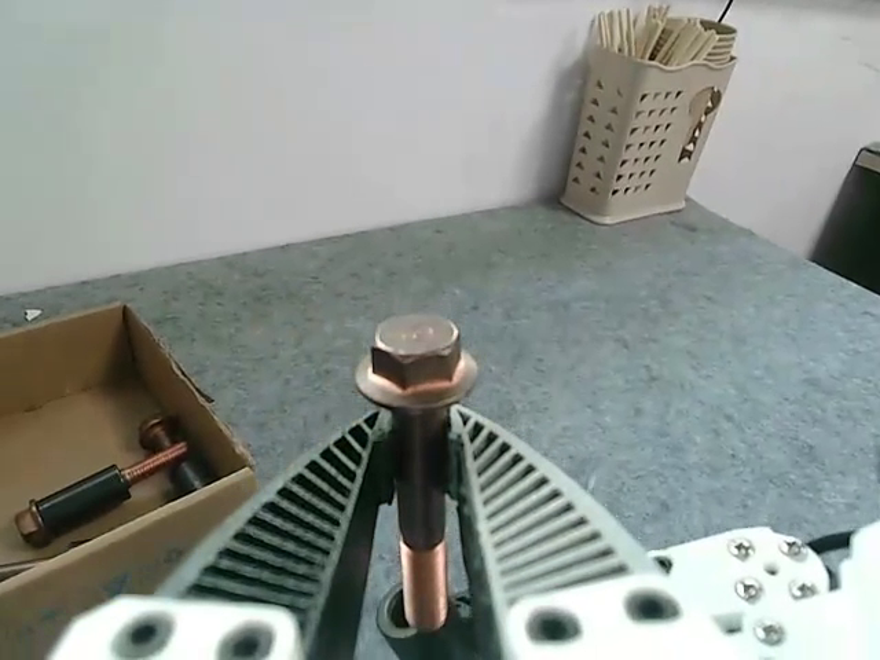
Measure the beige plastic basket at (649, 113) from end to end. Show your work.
Actual size ≈ 16.1 cm
Edges: (631, 219), (660, 65)
Size in the image = √((660 - 631)² + (219 - 65)²) = 157 px
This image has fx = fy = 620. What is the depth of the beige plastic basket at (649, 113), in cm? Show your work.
Depth = focal length · actual size / size in the image = 620 · 16.1 / 157 = 63.6 cm
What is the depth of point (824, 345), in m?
0.507
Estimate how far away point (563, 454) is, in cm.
36.2
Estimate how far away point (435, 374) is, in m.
0.107
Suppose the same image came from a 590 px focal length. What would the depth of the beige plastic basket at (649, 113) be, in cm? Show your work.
Depth = focal length · actual size / size in the image = 590 · 16.1 / 157 = 60.5 cm
